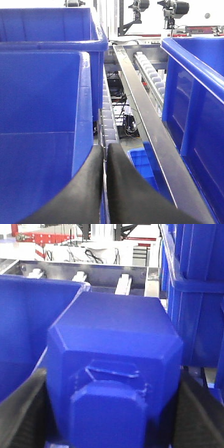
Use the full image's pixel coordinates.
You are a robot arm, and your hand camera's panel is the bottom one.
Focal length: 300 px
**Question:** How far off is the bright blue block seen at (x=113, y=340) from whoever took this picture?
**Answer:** 9.6 centimeters.

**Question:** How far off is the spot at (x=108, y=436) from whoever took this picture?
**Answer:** 9.6 centimeters.

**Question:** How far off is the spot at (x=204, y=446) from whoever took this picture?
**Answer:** 8.0 centimeters.

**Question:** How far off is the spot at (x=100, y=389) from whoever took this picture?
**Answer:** 9.0 centimeters.

